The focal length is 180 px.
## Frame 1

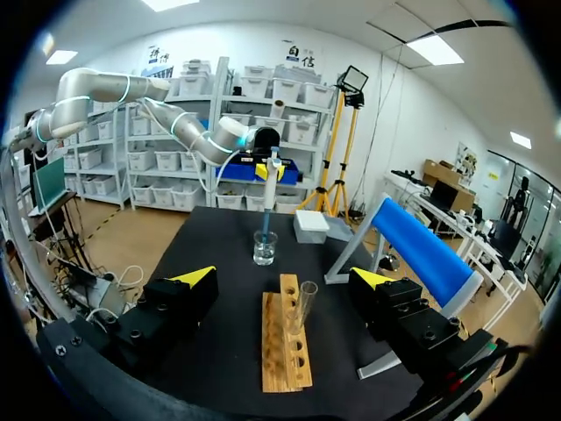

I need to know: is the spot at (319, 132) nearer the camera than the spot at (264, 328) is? No
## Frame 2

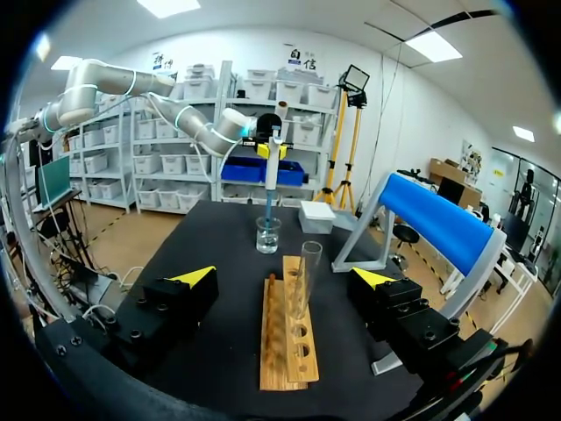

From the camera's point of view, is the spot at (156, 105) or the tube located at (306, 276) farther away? The spot at (156, 105)
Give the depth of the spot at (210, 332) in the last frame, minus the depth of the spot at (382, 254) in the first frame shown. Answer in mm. -1582 millimeters
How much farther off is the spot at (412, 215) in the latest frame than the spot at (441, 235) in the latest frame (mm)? About 69 millimeters
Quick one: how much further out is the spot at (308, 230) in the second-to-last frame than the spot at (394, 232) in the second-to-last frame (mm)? About 297 millimeters
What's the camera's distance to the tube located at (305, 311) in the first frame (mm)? About 215 millimeters
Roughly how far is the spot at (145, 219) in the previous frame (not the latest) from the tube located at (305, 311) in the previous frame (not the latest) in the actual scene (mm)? About 2294 millimeters
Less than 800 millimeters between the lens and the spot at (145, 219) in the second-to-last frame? No
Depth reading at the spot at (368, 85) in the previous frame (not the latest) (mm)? About 1994 millimeters
